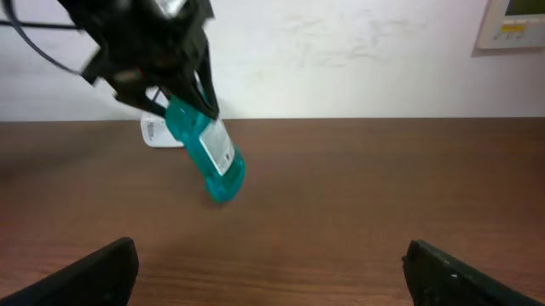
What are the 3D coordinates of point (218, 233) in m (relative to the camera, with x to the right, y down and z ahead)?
(-0.065, 0.096, 0.333)

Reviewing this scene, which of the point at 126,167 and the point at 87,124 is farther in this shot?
the point at 87,124

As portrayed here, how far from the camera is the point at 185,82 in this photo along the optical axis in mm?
219

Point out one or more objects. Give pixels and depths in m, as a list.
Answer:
- blue bottle [204, 148]: 0.293 m

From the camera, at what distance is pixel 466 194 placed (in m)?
0.37

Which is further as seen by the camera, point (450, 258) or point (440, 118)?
point (440, 118)

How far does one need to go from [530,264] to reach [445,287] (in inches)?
11.85

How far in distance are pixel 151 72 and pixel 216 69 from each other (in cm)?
39.5

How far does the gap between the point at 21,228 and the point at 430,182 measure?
560mm

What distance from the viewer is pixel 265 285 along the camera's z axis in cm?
26.9

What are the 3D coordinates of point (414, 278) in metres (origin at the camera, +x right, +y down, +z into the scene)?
(0.046, 0.040, 0.089)

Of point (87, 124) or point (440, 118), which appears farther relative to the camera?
point (87, 124)

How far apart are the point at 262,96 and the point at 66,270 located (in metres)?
0.57

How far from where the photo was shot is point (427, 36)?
0.53m

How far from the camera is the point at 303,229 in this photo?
33.2cm

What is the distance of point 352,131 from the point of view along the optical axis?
55.8cm

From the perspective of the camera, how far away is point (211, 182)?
1.052 feet

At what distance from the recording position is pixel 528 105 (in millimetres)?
579
